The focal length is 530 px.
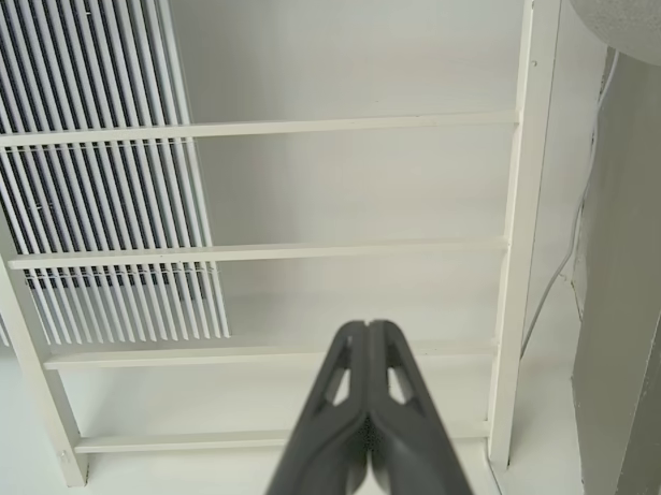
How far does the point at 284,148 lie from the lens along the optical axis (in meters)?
1.02

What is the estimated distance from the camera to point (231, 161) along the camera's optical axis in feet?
3.38

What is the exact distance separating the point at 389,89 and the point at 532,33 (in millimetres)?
317

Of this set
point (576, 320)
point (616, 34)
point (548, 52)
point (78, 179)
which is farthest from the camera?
point (576, 320)

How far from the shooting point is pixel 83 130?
2.642ft

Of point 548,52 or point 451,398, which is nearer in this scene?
point 548,52

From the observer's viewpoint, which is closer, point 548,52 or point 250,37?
point 548,52

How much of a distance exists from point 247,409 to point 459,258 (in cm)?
52.7

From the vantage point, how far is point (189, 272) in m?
0.95

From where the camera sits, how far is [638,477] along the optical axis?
0.79m

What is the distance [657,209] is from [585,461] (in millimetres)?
509

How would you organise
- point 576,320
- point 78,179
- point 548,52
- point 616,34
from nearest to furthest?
point 616,34 < point 548,52 < point 78,179 < point 576,320

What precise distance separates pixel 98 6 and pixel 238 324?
0.64 meters

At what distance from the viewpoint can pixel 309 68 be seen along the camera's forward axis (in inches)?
37.93

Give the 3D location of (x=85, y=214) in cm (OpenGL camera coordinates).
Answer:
(-39.1, 5.3, -87.2)

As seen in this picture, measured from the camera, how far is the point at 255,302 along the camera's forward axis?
112.3cm

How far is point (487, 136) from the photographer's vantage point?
984 millimetres

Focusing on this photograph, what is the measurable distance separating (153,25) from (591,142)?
727 mm

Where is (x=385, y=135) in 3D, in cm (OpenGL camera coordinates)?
(10.6, 20.6, -99.7)

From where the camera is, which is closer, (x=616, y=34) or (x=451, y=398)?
(x=616, y=34)

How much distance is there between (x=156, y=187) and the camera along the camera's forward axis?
0.85 meters

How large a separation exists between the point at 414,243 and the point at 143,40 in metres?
0.49

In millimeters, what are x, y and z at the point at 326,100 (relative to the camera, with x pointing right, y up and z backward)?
(-4, 265, -983)
